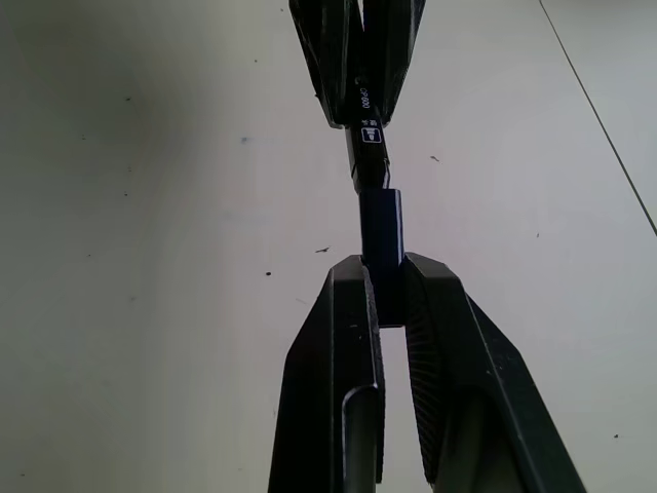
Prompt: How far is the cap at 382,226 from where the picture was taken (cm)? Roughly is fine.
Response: 10 cm

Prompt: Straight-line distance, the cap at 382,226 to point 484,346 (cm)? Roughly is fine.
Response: 4 cm

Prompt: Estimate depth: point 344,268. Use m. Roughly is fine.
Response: 0.09 m

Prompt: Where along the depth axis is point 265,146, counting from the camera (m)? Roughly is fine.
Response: 0.20 m

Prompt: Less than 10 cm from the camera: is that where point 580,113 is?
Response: No

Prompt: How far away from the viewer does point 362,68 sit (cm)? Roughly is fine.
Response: 12 cm

